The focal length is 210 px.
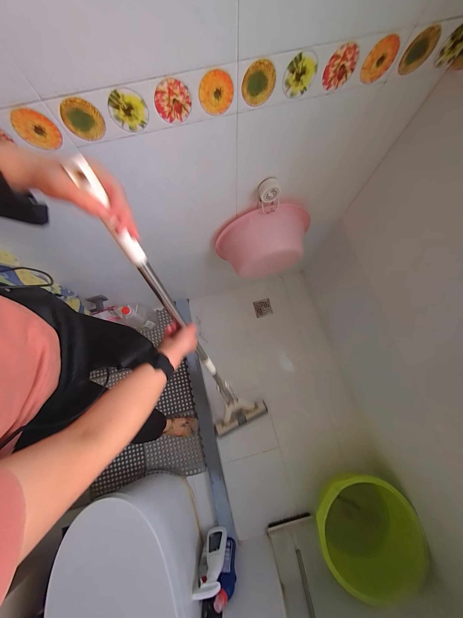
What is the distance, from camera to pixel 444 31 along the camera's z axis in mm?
369

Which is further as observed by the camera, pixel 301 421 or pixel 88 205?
pixel 301 421

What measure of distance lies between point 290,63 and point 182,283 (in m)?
0.823

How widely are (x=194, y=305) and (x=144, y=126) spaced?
1.003 m

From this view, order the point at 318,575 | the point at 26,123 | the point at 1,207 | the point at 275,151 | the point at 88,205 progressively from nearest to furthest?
the point at 88,205 < the point at 1,207 < the point at 26,123 < the point at 275,151 < the point at 318,575

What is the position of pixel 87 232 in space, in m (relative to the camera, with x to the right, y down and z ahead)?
(-0.457, -0.240, 0.673)

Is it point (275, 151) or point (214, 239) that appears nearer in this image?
point (275, 151)

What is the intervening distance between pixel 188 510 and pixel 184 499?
5.1 centimetres

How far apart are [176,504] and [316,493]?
67.0 cm

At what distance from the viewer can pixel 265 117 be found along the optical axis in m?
0.421

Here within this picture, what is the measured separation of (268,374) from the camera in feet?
4.114

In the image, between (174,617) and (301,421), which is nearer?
(174,617)

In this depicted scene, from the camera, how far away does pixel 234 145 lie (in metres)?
0.504

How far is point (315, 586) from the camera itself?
834 millimetres

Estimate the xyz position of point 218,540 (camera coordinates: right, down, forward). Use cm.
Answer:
(-5.5, 101.7, 91.8)

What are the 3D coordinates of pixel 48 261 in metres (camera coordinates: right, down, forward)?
(-0.613, -0.159, 0.708)

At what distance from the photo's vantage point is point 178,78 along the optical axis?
332 millimetres

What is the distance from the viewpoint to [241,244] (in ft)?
2.302

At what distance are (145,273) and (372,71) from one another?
22.24 inches

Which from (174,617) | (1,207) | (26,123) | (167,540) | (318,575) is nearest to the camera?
(1,207)

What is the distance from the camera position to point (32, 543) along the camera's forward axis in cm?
18.7

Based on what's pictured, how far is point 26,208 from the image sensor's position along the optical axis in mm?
294

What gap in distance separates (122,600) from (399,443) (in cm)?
125.4
